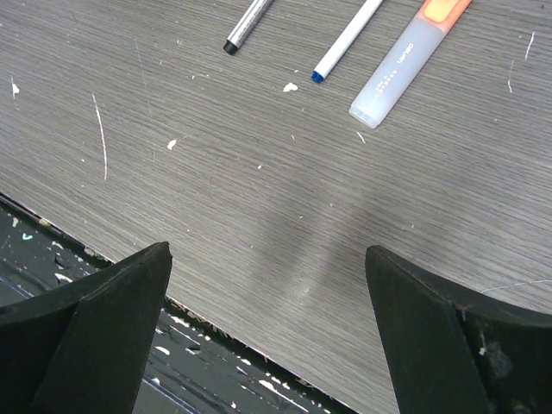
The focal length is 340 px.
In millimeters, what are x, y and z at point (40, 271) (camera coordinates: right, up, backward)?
(-219, -57, -317)

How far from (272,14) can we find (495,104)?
0.17 metres

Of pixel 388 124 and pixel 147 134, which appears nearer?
pixel 388 124

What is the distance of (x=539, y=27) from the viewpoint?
208mm

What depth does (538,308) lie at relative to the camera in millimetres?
206

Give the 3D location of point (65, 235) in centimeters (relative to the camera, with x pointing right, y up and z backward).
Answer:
(-19.1, -2.2, -31.2)

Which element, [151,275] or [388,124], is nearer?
[151,275]

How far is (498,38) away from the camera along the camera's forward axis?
0.21 m

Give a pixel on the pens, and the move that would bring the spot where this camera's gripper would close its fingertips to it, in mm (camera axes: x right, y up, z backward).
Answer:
(412, 59), offset (93, 115, -66)

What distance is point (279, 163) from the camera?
25.3 centimetres

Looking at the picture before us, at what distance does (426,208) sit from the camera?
0.736 ft

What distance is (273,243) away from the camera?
25.4cm

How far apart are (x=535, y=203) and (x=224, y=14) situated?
0.26m

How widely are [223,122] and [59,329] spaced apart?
216 millimetres

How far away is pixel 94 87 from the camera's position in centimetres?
30.4

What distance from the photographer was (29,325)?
6.4 cm

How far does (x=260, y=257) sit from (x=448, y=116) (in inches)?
6.40

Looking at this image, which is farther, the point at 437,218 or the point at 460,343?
the point at 437,218
